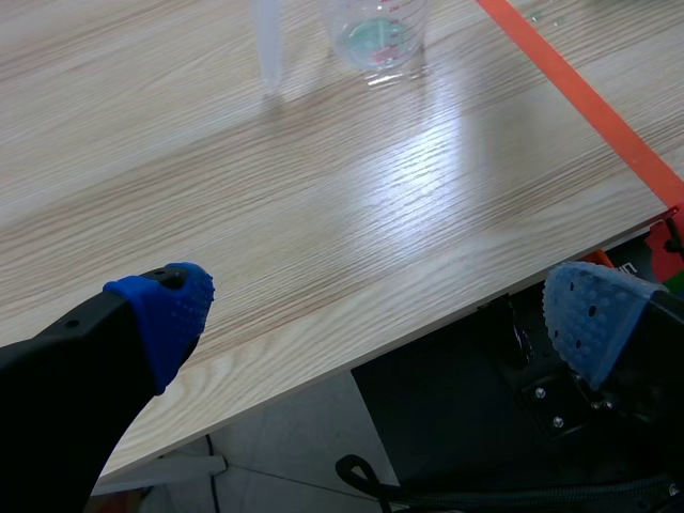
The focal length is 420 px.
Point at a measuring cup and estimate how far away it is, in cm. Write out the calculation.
Position in the image: (376, 34)
Opposite edges: (329, 35), (423, 35)
Size in the image = 423 - 329 = 94 px
True size ≈ 7.0 cm
Distance from the camera = focal length · true size / size in the image = 420 · 7.0 / 94 = 31.3 cm
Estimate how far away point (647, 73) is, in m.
0.29
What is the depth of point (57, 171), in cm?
32.6
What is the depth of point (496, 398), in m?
0.43
